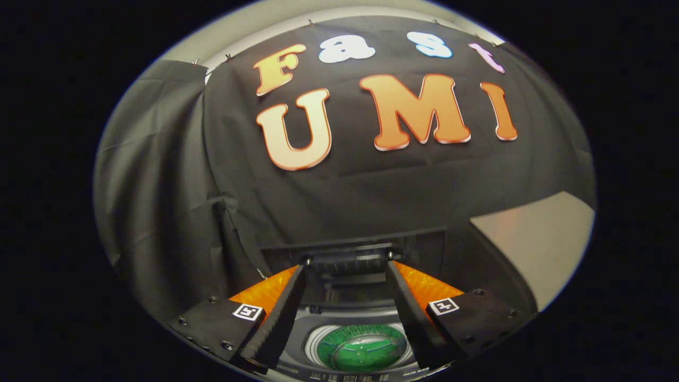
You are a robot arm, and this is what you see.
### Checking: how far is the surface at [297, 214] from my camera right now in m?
0.700 m.

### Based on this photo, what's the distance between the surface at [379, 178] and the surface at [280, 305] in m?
0.550 m.

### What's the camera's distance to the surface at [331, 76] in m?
0.504 m.

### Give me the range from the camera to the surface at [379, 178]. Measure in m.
0.583 m.

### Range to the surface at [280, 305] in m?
0.080 m.

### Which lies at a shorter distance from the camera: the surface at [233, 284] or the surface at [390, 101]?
The surface at [390, 101].

